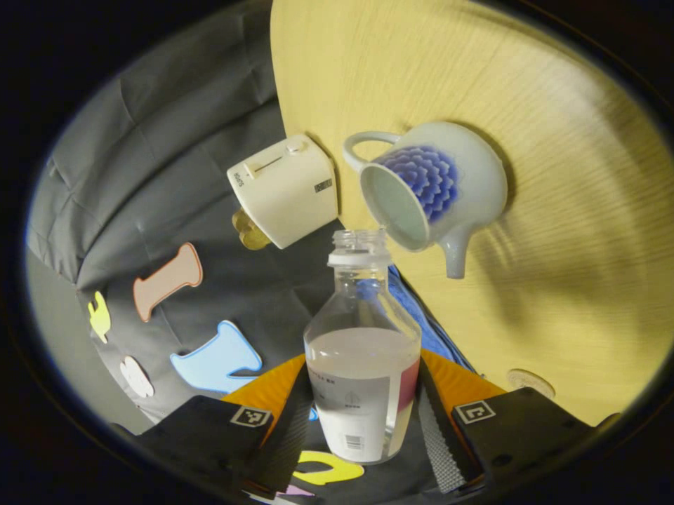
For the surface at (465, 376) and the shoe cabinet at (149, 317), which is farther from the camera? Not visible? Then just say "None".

None

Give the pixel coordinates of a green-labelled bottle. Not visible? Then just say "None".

None

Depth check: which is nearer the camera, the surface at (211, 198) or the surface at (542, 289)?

the surface at (542, 289)

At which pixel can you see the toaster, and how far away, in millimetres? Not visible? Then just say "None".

(284, 187), 313 mm

